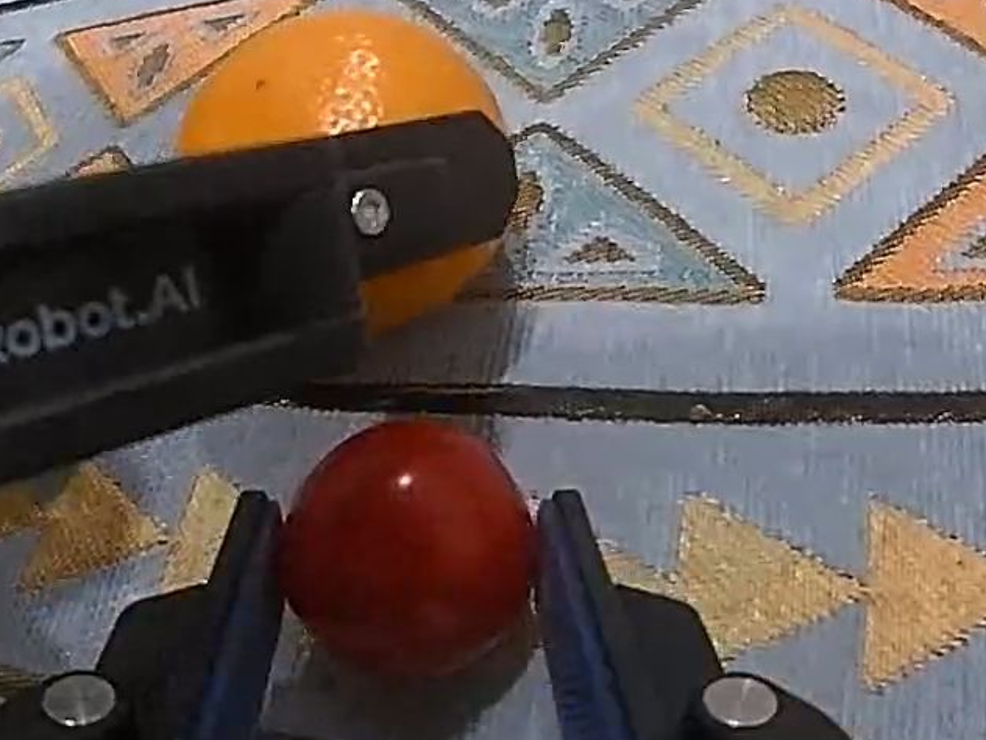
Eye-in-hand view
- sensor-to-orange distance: 6 in
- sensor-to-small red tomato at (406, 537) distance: 4 in
